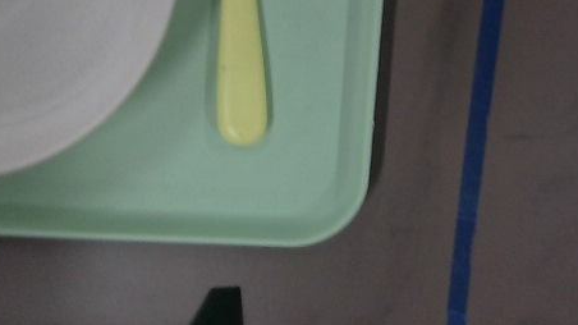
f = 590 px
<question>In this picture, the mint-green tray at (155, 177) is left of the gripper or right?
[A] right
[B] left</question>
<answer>B</answer>
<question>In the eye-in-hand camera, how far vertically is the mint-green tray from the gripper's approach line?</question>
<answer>Up 0.1 inches.</answer>
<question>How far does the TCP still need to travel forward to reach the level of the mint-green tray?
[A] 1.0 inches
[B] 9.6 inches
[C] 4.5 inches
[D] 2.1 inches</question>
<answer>C</answer>
